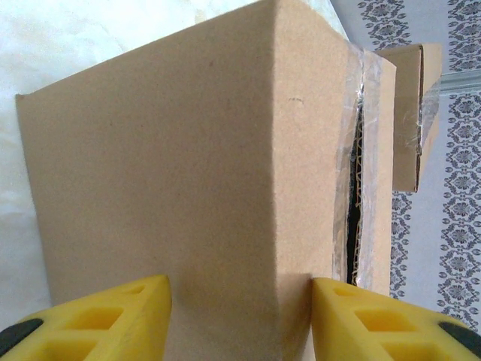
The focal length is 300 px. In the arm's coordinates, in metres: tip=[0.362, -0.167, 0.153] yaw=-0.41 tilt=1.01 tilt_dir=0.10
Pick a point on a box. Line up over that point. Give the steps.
Box: pixel (188, 165)
Going straight down, the gripper lands at: (238, 291)
Offset right in the image ≈ -0.015 m
Offset up in the image ≈ 0.039 m
Image right, in the arm's axes = (cos(yaw), sin(yaw)) = (cos(-0.41), sin(-0.41)) = (0.917, -0.399)
Image up, in the arm's axes = (-sin(yaw), cos(yaw)) = (0.399, 0.917)
Move = offset right × image right + offset up × image up = -0.015 × (0.917, -0.399) + 0.039 × (0.399, 0.917) = (0.002, 0.042) m
Target = tip + move = (0.362, -0.167) + (0.002, 0.042) = (0.364, -0.125) m
Distance to move = √(0.002² + 0.042²) = 0.042 m
Lined up already (within 0.02 m)? 0.042 ≥ 0.02, so no
